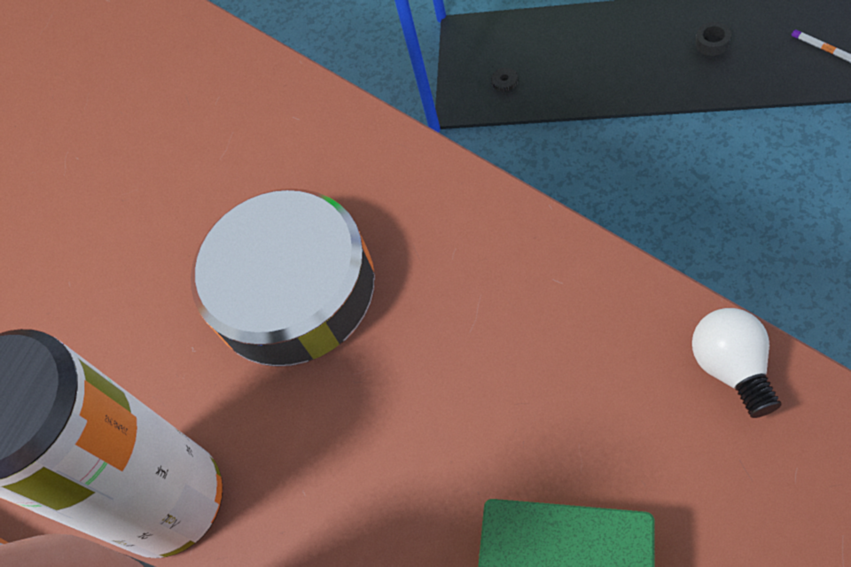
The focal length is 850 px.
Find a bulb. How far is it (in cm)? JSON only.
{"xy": [737, 356], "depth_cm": 34.9}
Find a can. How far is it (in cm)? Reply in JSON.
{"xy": [97, 453], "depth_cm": 28.9}
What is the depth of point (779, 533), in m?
0.340
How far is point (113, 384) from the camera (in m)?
0.308
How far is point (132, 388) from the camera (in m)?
0.422
